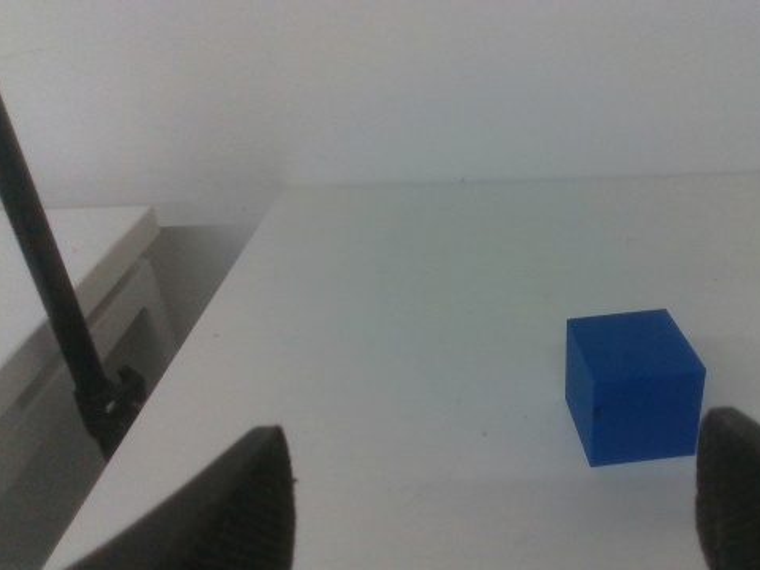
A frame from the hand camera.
**If you want to line up with the dark pole located at (108,417), is it a left or a right move? Use a full sentence.**
The side of the gripper that the dark pole located at (108,417) is on is the left.

**Which way is the blue cube located at (632,366) from the gripper, left or right? Use a full sentence.**
Aligning the TCP with the blue cube located at (632,366) requires a shift to the right.

**How far should the end effector advance along its axis to be level with the blue cube located at (632,366)? Use a full sentence.**
Counting only the direction the gripper points, the blue cube located at (632,366) is ahead of the jaw tips by 0.177 metres.

